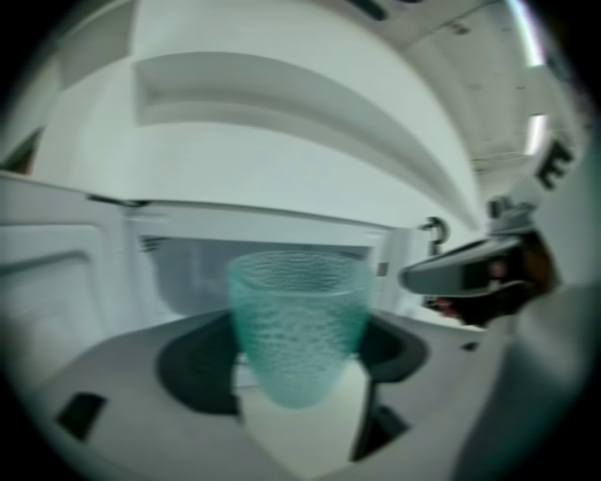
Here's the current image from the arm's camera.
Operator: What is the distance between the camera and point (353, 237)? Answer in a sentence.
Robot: The distance from the camera to point (353, 237) comes out to 0.177 m.
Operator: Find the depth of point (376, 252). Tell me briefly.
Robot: Point (376, 252) has a depth from the camera of 0.197 m.
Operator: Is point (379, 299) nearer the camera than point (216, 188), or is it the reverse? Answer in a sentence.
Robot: When point (379, 299) and point (216, 188) are compared by distance to the camera, the closer is point (379, 299).
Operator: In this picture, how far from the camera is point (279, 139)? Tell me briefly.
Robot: The camera is separated from point (279, 139) by 0.395 m.
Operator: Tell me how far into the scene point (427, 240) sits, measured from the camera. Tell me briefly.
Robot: Point (427, 240) appears at a camera distance of 0.197 m.
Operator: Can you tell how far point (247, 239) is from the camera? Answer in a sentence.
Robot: From the viewpoint of this photo, point (247, 239) is 0.130 m away.
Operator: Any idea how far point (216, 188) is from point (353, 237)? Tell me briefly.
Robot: Between point (216, 188) and point (353, 237), the distance is 0.371 m.
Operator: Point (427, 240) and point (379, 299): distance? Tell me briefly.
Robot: Straight-line distance, point (427, 240) to point (379, 299): 0.133 m.
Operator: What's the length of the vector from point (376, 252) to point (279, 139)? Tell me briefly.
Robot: distance from point (376, 252) to point (279, 139) is roughly 0.435 m
